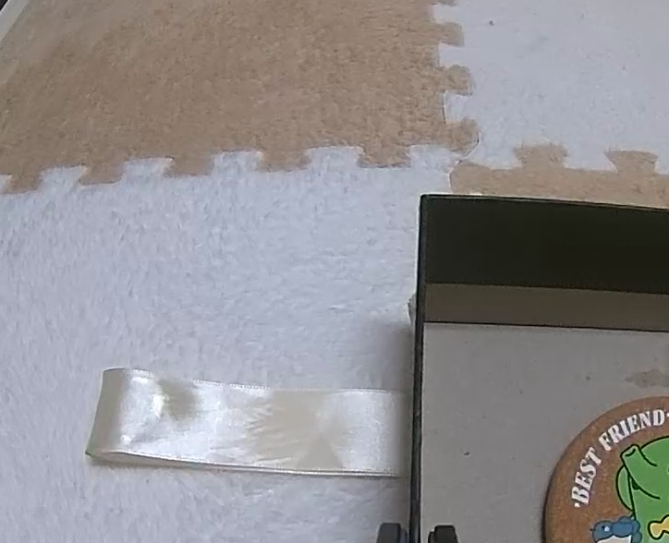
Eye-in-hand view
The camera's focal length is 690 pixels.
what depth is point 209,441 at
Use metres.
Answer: Looks like 0.235m.
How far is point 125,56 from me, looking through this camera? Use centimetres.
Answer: Somewhere near 39.6cm.
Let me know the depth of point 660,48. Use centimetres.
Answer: The depth is 37.1cm.
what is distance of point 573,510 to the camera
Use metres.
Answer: The depth is 0.201m.
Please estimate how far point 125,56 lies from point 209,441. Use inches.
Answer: Looks like 10.4in.
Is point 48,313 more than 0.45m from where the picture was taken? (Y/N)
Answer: N.
